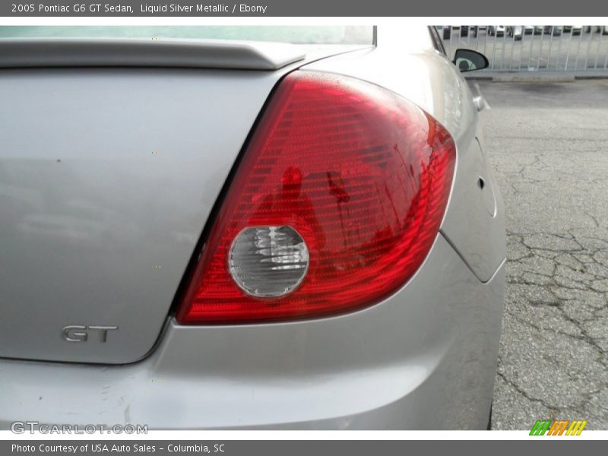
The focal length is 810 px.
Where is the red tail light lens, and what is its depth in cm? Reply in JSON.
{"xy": [325, 204], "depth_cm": 99.6}
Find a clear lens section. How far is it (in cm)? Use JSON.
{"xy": [268, 261], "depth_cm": 100.1}
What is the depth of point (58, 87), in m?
1.010
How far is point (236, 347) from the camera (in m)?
1.015
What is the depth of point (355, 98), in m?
1.018
